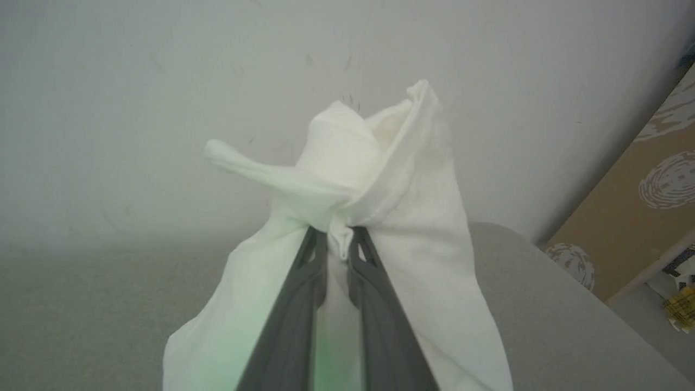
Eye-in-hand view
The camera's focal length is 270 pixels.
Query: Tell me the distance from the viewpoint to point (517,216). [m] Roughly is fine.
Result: That's 0.77 meters.
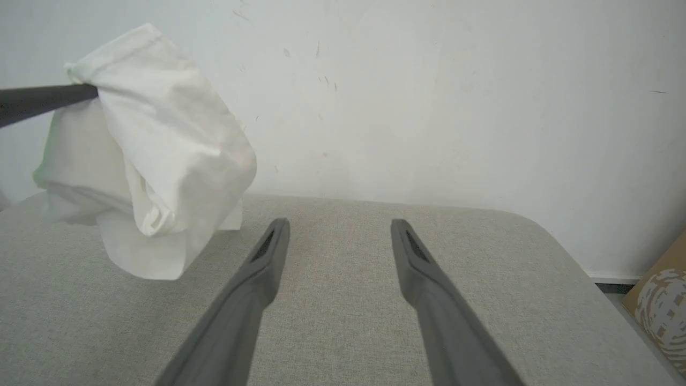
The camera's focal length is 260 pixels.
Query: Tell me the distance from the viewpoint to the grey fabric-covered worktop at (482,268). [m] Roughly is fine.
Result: That's 0.37 meters.
